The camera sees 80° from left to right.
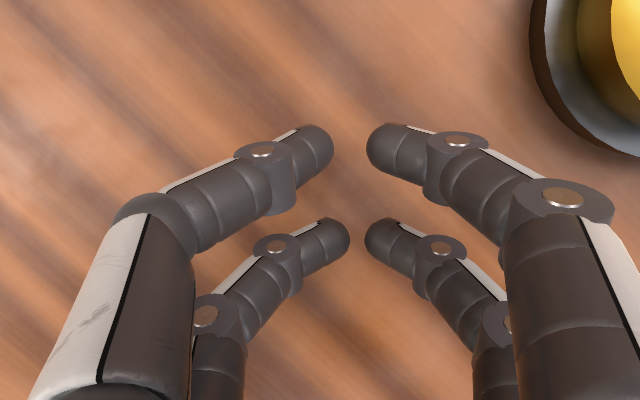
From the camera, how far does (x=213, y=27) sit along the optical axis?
167 mm

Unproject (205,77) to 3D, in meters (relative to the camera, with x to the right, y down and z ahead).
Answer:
(-0.051, -0.055, 0.172)

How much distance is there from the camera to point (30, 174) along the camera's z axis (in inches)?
7.59

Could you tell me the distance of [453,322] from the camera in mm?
107

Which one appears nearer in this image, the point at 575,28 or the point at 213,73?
the point at 575,28

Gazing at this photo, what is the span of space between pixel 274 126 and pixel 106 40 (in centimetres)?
8.5

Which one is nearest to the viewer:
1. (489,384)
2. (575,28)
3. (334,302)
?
(489,384)

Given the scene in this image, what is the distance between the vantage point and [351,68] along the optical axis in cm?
16.5

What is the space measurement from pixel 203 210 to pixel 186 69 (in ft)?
0.361

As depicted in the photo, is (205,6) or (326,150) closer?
(326,150)

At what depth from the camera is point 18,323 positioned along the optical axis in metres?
0.216

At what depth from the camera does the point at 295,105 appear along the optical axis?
0.171 meters

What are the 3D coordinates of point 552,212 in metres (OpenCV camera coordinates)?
(0.043, 0.002, 0.072)

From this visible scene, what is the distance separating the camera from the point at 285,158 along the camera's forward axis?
4.01 inches

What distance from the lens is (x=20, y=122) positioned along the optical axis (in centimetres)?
18.7

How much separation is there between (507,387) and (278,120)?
0.436 feet

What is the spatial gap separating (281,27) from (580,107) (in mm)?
123

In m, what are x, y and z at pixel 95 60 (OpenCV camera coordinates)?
(-0.103, -0.064, 0.176)

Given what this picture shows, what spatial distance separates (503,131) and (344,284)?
0.330 feet

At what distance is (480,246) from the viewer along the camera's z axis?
0.584 feet

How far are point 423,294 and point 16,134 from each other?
0.666 ft

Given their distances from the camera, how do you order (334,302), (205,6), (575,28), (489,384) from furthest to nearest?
(334,302), (205,6), (575,28), (489,384)
